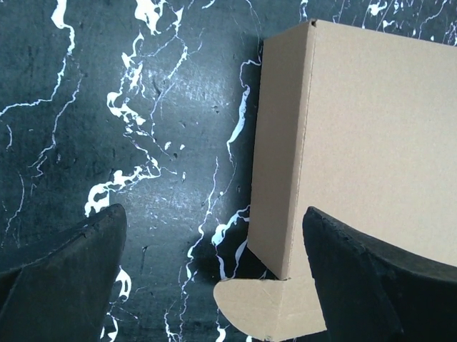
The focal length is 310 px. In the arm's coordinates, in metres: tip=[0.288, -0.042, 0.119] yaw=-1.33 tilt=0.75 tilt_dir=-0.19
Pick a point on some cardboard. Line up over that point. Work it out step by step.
Cardboard: pixel (391, 110)
Going straight down, the gripper lands at: (167, 170)
Gap right in the image ≈ 0.158 m
Gap up in the image ≈ 0.047 m
Image right, in the arm's axes = (cos(yaw), sin(yaw)) = (cos(-1.33), sin(-1.33)) = (0.238, -0.971)
Image up, in the arm's axes = (-sin(yaw), cos(yaw)) = (0.971, 0.238)
Move = gap right * image right + gap up * image up = 0.158 * (0.238, -0.971) + 0.047 * (0.971, 0.238) = (0.083, -0.142) m
Target = tip + move = (0.288, -0.042) + (0.083, -0.142) = (0.371, -0.184) m
Distance to move = sqrt(0.083^2 + (-0.142)^2) = 0.164 m
Lined up before the move (within 0.02 m)? 0.164 >= 0.02, so no
